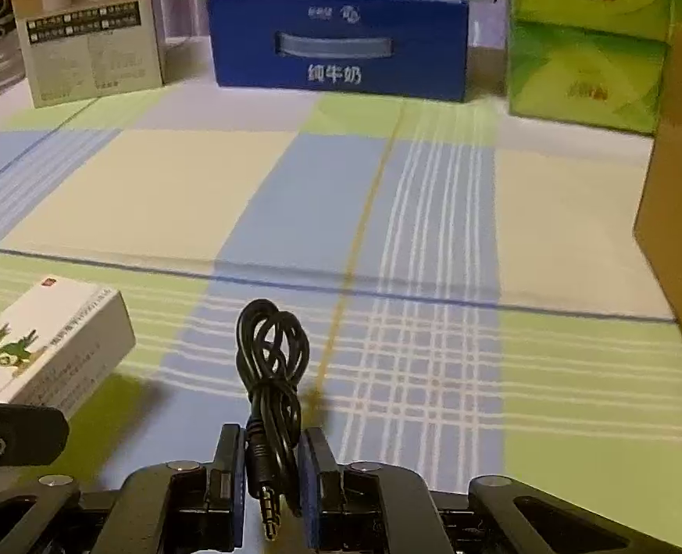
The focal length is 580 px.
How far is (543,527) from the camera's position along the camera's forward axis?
8.0 centimetres

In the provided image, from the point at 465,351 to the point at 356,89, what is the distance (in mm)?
310

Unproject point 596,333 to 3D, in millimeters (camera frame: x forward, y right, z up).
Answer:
(259, 122, -25)

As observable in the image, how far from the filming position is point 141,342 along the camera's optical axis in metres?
0.254

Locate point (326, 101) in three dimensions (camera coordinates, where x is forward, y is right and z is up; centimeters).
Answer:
(48.0, -1.0, 14.8)

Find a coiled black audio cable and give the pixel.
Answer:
[273,378]

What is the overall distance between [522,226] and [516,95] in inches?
6.96

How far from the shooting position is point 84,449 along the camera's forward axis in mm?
202

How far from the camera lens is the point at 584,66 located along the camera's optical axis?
421 millimetres

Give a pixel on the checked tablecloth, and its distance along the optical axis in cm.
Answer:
(194,198), 35.4 cm

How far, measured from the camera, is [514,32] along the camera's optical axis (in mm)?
422

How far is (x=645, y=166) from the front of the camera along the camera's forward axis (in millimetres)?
396

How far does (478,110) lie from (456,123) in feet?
0.128

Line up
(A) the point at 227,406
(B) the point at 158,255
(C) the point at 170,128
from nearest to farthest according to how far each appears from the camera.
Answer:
(A) the point at 227,406 → (B) the point at 158,255 → (C) the point at 170,128

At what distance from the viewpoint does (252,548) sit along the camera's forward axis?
0.569 ft

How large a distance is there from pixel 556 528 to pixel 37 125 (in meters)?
0.525

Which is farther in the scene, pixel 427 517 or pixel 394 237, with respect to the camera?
pixel 394 237

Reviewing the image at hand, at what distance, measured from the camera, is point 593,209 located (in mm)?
345

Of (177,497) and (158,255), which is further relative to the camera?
(158,255)
